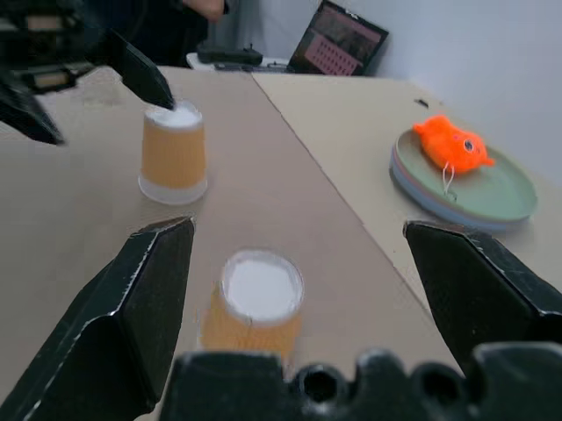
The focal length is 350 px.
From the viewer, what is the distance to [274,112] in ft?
1.865

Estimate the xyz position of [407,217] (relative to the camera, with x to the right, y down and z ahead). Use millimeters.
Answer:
(160, 11, 421)

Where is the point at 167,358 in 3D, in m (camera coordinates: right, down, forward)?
(-0.023, 0.032, 0.074)

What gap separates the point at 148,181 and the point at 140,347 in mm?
307

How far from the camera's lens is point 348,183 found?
452 mm

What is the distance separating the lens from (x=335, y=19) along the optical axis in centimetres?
98.1

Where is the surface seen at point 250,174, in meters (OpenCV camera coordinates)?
(-0.031, -0.041, 0.425)

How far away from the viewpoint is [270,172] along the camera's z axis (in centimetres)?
43.8

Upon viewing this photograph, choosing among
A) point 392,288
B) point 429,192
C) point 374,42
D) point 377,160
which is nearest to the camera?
point 392,288

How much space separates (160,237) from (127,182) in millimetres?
318

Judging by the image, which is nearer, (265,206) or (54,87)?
(54,87)

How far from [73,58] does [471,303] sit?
0.270m

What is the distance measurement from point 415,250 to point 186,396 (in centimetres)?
7.2

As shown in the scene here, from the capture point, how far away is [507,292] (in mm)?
63

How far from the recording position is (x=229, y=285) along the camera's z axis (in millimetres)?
198

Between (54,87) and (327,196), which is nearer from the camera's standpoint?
(54,87)

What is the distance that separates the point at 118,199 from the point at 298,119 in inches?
12.74

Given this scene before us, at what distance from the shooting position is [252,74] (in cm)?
67.2

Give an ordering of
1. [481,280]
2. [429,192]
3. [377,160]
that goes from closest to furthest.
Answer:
[481,280], [429,192], [377,160]

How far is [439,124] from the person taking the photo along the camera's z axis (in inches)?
19.44

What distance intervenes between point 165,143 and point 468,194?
0.384m

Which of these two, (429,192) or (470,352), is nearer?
(470,352)

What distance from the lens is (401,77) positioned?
0.835 metres
